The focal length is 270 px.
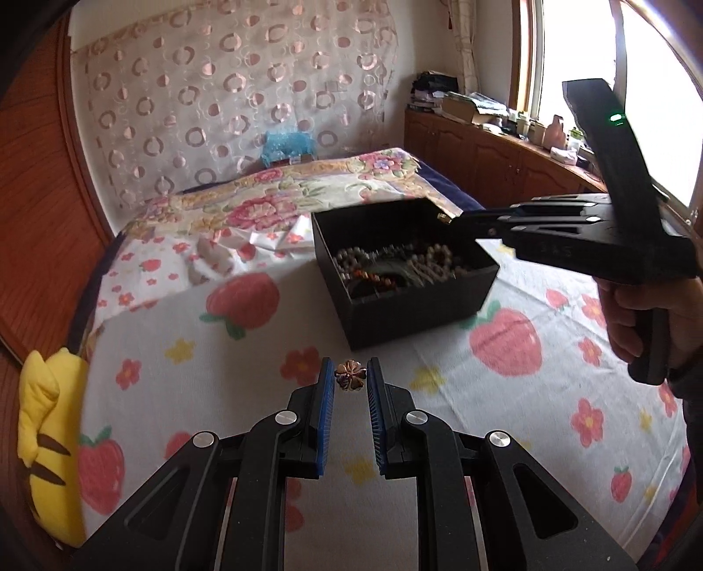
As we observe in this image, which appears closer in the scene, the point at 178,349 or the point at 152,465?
the point at 152,465

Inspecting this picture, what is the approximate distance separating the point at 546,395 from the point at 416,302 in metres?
0.139

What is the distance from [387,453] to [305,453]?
2.4 centimetres

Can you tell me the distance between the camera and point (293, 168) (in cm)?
118.2

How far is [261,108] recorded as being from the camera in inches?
57.08

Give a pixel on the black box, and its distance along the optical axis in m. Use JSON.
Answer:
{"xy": [421, 307], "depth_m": 0.190}

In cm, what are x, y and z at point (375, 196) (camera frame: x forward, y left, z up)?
(83.7, -7.7, 33.3)

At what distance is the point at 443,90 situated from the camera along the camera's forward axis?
1482mm

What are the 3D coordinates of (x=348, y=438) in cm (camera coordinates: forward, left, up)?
(16.0, 0.2, -9.1)

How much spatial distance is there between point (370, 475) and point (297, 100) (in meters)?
2.067

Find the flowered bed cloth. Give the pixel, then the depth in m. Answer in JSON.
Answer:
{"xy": [219, 351], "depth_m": 0.206}

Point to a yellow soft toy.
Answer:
(44, 444)

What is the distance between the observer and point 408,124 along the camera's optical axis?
184.1 centimetres

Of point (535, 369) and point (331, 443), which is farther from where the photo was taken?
point (535, 369)

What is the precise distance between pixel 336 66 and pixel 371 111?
0.453 metres

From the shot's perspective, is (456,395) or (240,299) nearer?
(456,395)

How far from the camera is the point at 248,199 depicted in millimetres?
1023

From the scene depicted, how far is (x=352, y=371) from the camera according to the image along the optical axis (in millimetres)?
128

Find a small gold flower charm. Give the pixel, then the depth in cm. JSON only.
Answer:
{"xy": [350, 380], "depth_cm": 12.7}

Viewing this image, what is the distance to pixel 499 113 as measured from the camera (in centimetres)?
121.9

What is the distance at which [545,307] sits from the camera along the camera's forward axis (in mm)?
233
